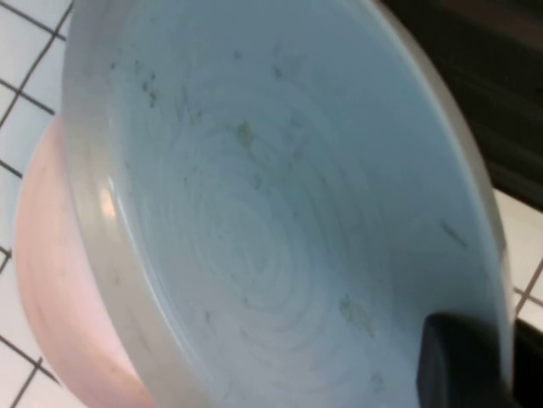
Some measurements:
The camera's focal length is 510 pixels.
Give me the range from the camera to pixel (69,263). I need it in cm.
31.8 centimetres.

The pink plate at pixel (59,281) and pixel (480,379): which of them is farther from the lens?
The pink plate at pixel (59,281).

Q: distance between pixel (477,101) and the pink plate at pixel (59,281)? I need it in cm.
26.3 centimetres.

